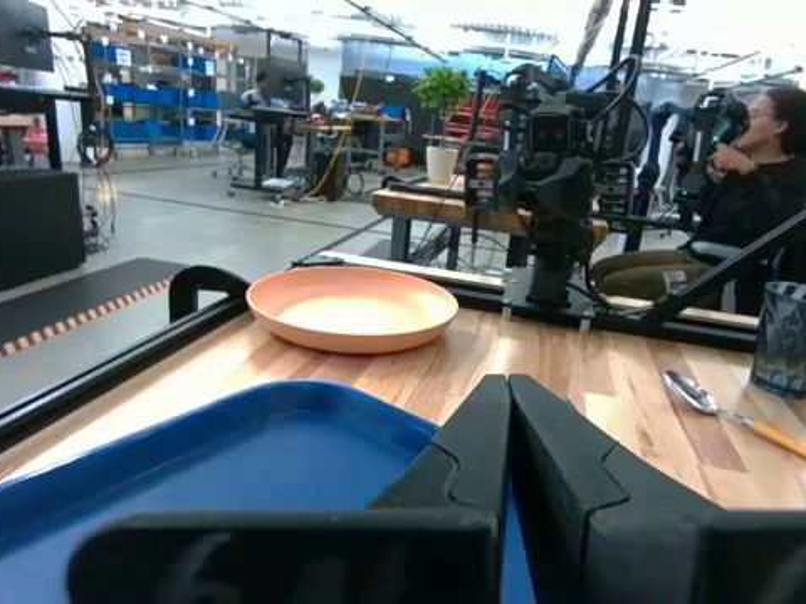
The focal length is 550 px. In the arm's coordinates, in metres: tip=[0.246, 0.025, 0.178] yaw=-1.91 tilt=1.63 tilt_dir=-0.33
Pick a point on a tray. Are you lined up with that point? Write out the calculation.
Tray: pixel (296, 445)
Going straight down, the gripper lands: below the image
Offset right in the image ≈ -0.122 m
Offset up in the image ≈ 0.273 m
Image right, in the arm's axes = (cos(yaw), sin(yaw)) = (cos(-1.91), sin(-1.91)) = (-0.333, -0.943)
Image up, in the arm's axes = (-sin(yaw), cos(yaw)) = (0.943, -0.333)
Move = offset right × image right + offset up × image up = -0.122 × (-0.333, -0.943) + 0.273 × (0.943, -0.333) = (0.298, 0.024) m
Target = tip + move = (0.246, 0.025) + (0.298, 0.024) = (0.544, 0.049) m
Distance to move = √(0.298² + 0.024²) = 0.299 m
Lined up (within 0.02 m)? 0.299 ≥ 0.02, so no
